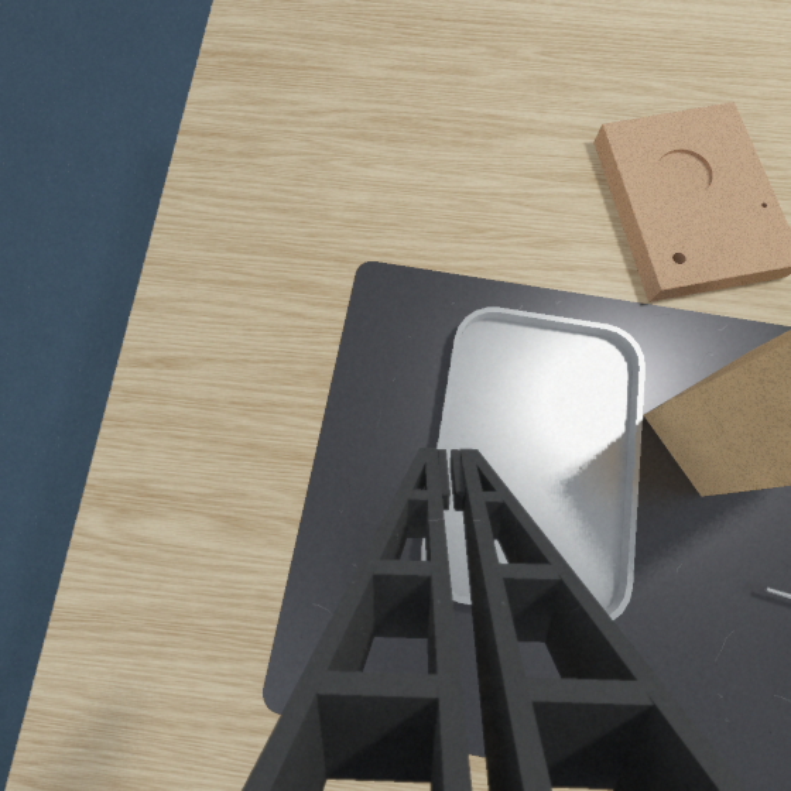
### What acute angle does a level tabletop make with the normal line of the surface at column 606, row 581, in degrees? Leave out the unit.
90

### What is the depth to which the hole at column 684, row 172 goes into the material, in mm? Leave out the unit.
4

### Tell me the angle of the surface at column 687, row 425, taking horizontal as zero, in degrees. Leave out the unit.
90

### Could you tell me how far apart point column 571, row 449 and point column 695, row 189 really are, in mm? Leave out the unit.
233

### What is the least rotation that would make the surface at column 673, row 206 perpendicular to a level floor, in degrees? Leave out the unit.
90

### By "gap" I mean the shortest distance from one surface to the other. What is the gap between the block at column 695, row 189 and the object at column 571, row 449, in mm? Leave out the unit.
41

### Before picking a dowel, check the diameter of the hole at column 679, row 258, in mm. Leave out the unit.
10

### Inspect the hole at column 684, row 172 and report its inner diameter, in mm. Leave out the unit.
43

